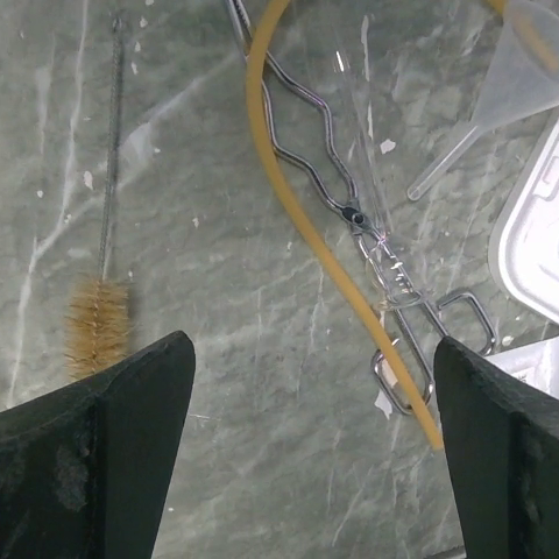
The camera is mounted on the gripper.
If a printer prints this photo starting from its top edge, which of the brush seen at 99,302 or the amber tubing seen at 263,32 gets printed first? The amber tubing
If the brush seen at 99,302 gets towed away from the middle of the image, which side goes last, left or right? Right
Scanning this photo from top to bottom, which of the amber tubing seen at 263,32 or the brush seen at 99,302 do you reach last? The brush
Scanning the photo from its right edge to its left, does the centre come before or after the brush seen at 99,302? Before
